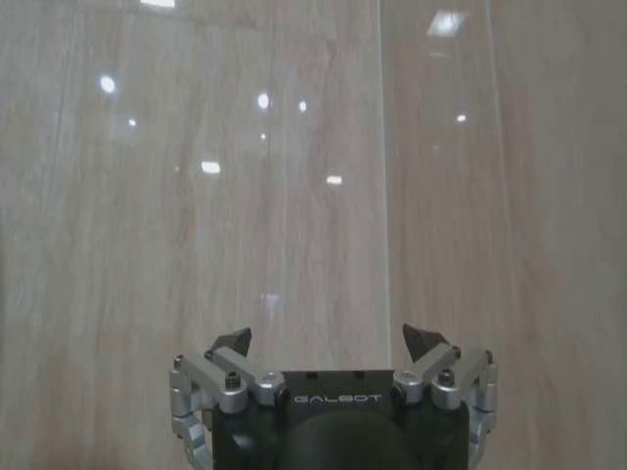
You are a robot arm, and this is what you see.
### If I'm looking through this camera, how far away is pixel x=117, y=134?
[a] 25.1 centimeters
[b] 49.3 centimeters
[b]

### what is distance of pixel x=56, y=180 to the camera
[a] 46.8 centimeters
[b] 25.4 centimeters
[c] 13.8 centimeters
[a]

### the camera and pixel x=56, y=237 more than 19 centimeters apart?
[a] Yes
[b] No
[a]

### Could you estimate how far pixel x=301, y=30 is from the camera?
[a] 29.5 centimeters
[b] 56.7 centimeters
[b]

